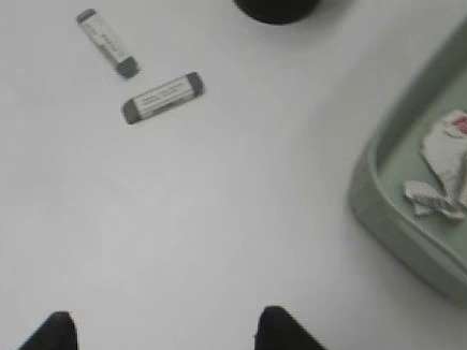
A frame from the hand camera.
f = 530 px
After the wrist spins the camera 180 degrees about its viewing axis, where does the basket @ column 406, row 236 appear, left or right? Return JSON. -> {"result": "left"}
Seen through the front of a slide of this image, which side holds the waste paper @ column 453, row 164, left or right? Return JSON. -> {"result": "right"}
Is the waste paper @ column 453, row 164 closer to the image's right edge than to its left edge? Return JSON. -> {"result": "yes"}
